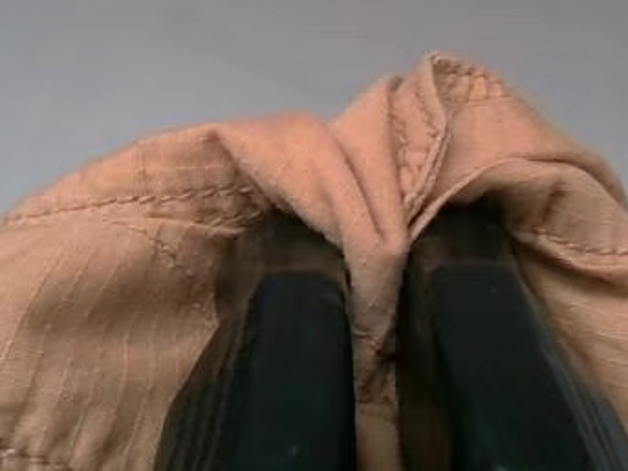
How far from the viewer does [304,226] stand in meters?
0.084

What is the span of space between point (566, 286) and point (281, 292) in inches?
1.48

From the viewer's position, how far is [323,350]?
0.066m

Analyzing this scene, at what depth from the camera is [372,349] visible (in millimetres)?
82

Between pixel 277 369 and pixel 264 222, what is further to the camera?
pixel 264 222

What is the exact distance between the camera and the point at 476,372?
0.063m

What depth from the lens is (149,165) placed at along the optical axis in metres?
0.094

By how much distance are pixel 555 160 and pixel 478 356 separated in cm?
3.4

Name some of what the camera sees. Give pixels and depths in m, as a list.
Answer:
- tan garment (54, 363): 0.078 m

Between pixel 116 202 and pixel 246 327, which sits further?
pixel 116 202

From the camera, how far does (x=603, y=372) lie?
0.088 metres

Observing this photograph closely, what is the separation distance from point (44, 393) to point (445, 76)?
60mm

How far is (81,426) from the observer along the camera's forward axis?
7.9cm

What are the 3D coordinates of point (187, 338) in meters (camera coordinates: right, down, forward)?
(-0.015, 0.012, 0.090)

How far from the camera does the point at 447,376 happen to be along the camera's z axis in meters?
0.064

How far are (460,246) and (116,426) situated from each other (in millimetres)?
42

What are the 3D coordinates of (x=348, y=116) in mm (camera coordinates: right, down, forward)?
(4, -15, 91)
